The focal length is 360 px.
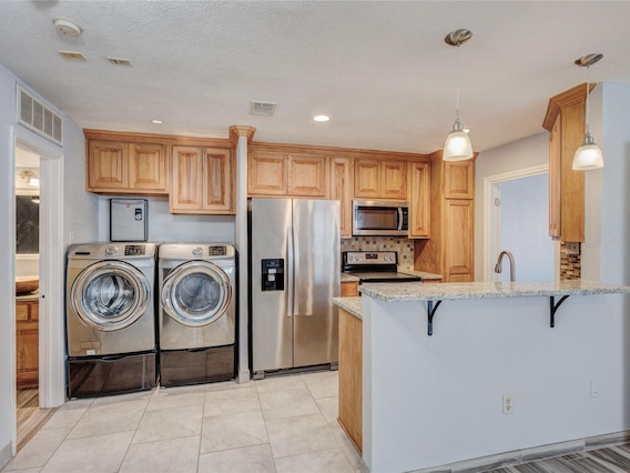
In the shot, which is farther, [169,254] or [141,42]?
[169,254]

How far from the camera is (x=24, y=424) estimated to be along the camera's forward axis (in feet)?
8.37

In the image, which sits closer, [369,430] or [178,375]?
[369,430]

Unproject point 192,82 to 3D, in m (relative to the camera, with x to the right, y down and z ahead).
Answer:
(-0.81, -1.02, 2.35)

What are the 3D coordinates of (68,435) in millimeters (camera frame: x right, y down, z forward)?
(-1698, 1369, 2415)

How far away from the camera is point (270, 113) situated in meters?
2.93

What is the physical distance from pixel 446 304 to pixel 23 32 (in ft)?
8.59

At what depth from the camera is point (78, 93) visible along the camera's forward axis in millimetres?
2517

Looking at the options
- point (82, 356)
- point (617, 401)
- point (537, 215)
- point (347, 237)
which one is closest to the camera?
point (617, 401)

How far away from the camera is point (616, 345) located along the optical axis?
7.64ft

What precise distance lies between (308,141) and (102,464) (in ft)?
10.4

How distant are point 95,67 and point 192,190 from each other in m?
1.63

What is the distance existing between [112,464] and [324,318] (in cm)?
207

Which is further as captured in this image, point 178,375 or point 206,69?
point 178,375

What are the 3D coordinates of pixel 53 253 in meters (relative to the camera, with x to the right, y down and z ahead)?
(-2.08, 0.14, 2.80)

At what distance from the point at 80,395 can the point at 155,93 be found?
254 cm

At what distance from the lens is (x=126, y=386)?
3.07 meters

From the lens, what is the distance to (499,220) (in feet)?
13.6

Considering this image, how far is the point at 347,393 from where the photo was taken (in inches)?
93.1

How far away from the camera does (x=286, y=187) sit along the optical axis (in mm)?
3919

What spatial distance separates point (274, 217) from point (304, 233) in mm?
342

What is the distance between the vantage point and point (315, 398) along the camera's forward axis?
3.01 meters

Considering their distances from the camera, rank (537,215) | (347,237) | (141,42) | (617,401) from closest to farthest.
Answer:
(141,42)
(617,401)
(347,237)
(537,215)
